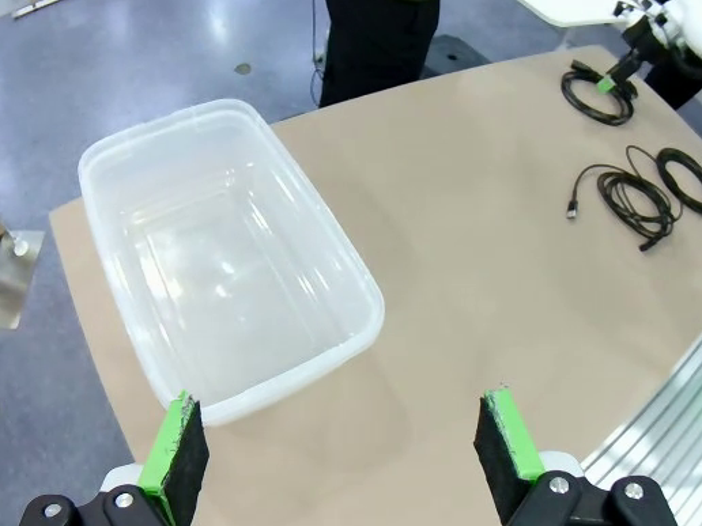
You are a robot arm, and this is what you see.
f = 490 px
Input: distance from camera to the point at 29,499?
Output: roughly 105.8 cm
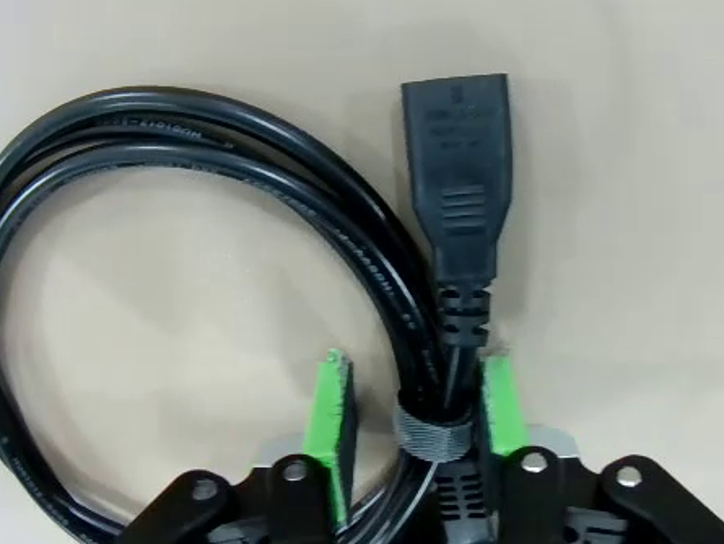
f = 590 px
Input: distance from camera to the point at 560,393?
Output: roughly 15.2 cm
